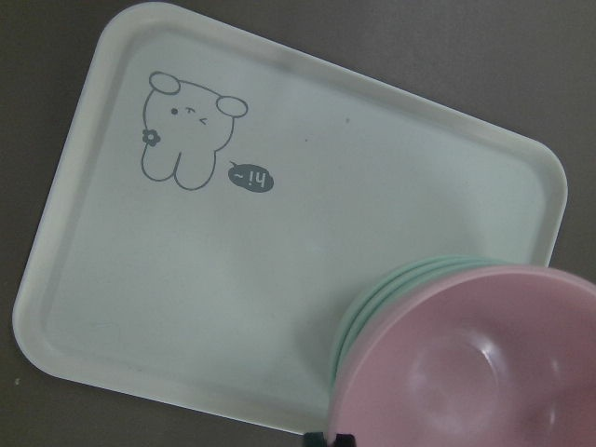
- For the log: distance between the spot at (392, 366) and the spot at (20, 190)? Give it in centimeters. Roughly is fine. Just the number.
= 22
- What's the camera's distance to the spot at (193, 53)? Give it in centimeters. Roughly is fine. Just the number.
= 25
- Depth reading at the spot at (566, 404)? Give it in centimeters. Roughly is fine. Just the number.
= 21
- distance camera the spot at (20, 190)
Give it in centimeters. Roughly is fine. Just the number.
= 24
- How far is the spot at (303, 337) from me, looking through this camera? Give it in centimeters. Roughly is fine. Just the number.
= 27
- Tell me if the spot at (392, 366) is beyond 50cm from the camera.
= No.
